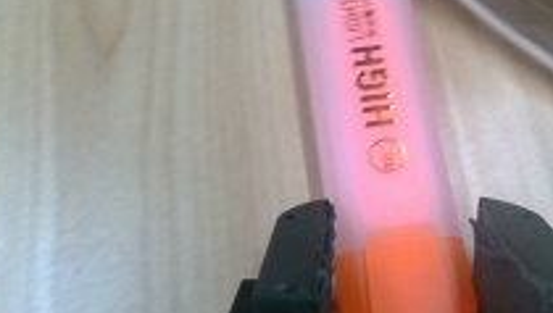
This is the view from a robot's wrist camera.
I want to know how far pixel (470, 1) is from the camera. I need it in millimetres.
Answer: 124 mm
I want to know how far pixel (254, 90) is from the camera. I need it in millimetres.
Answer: 134 mm
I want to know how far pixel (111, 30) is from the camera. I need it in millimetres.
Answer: 148 mm
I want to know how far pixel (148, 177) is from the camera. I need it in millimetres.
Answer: 128 mm
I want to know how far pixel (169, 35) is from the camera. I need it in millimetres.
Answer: 145 mm
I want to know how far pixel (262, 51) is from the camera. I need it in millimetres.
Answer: 139 mm
